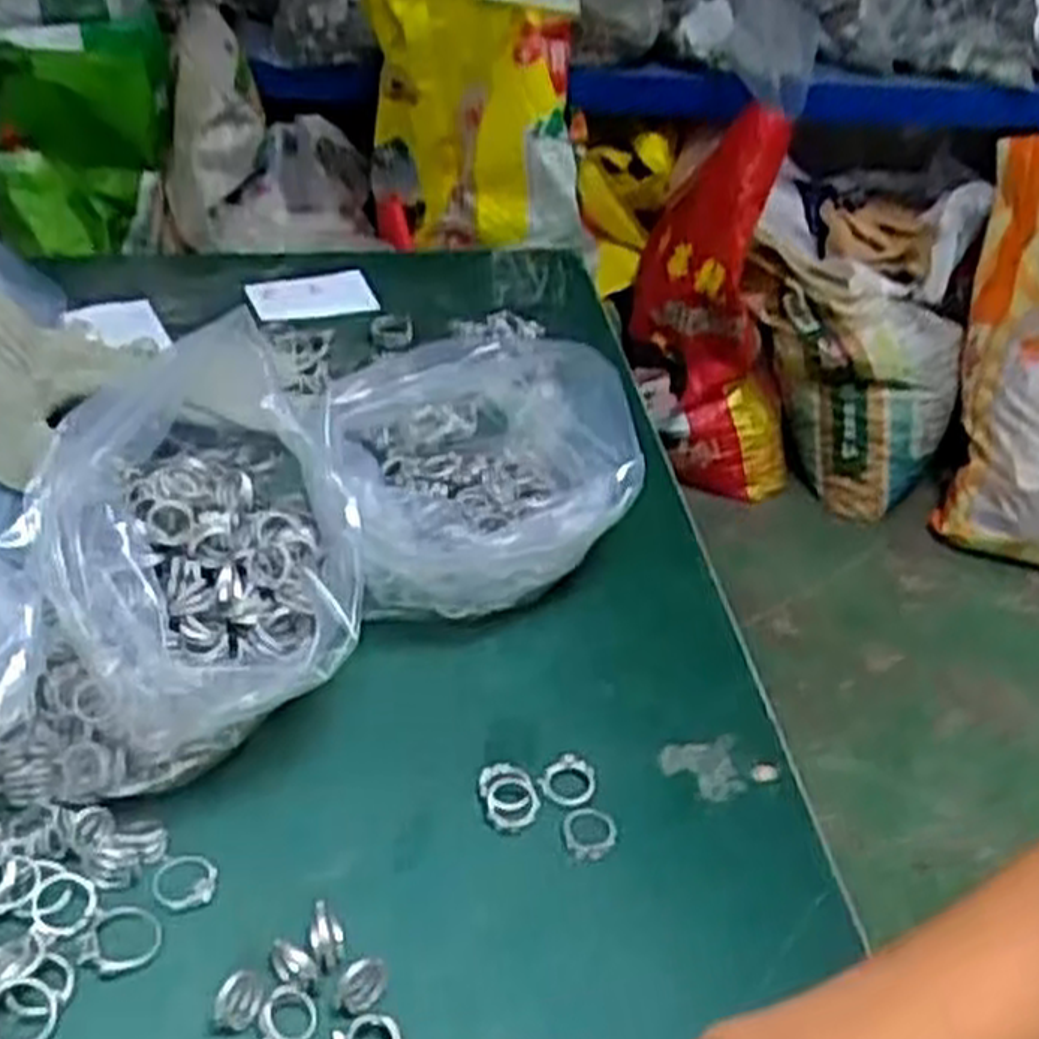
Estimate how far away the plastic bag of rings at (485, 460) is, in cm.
55.5
